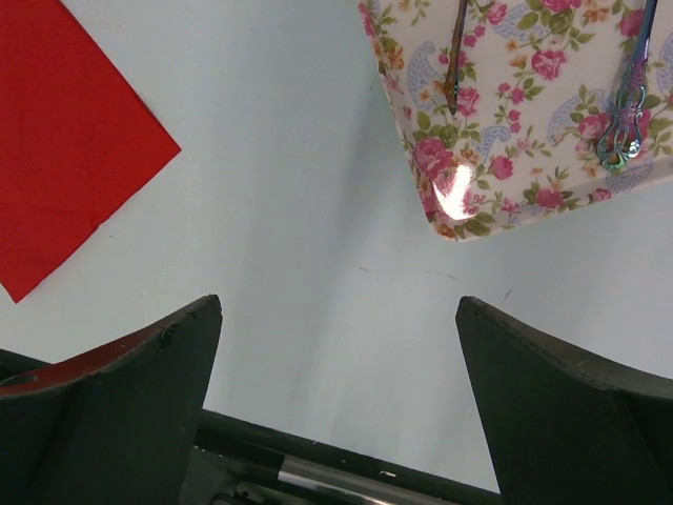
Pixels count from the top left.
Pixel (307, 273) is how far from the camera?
31.1 centimetres

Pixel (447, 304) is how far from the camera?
30.5 centimetres

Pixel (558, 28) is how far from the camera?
24.3 centimetres

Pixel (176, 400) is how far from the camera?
11.0 centimetres

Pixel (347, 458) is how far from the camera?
35.7 centimetres

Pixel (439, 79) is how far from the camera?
25.9 centimetres

